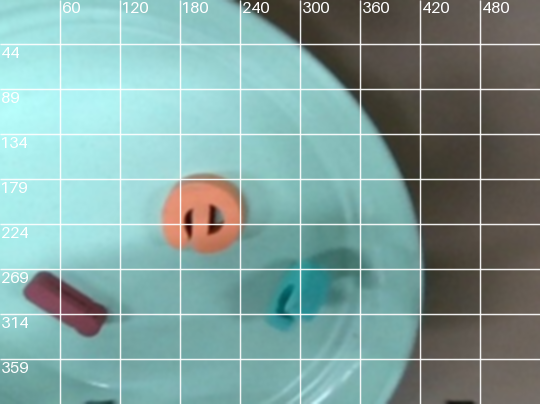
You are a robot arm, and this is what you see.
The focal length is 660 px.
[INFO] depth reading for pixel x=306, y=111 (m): 0.186
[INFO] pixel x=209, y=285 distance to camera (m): 0.226
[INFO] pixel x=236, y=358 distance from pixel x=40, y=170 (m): 0.092
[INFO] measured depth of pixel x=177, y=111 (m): 0.200
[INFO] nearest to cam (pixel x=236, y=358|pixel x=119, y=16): pixel x=119, y=16
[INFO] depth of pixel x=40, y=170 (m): 0.213
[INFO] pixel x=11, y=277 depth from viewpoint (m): 0.229
